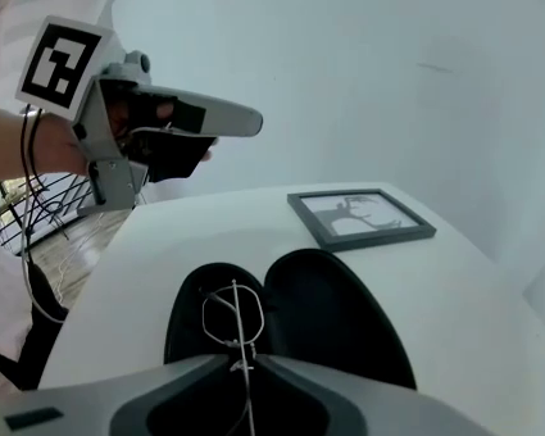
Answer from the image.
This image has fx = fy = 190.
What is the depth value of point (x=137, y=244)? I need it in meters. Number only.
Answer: 0.248
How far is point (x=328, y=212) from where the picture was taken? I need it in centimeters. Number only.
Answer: 31.6
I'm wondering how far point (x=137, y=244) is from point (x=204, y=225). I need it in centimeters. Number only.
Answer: 10.9
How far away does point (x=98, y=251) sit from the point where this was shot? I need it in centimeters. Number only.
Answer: 134.7
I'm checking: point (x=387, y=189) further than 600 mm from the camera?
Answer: No
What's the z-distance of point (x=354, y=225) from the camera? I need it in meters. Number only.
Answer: 0.288
